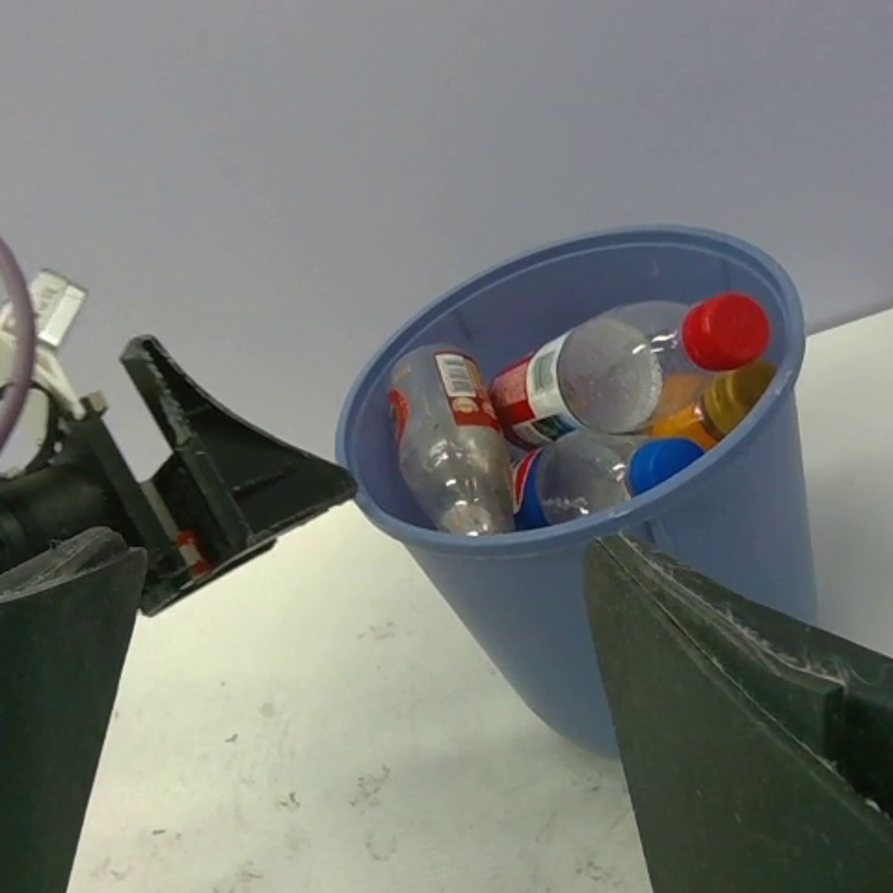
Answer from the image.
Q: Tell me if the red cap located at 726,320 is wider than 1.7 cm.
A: yes
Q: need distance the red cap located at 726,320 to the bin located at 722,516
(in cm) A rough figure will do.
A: 8 cm
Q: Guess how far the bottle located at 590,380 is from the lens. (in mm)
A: 425 mm
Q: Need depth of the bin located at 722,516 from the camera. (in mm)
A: 353 mm
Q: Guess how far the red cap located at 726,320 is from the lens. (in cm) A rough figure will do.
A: 34 cm
